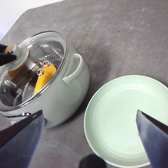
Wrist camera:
Teleop check: in the wrist view, should I jog up or down to line up with the plate at (133, 119), and how far, in inches? No need to be exact.

5in down.

The gripper tips — how far from the yellow-orange corn at (45, 78), in inches? No need to be exact.

The gap is 12in.

Which side of the fingers is the plate at (133, 119) on, and how far over, in inches? No need to be exact.

Close to 4in to the right.

Horizontal alignment with the steamer at (70, 91) requires moving which way, left or right?

The steamer at (70, 91)? left.

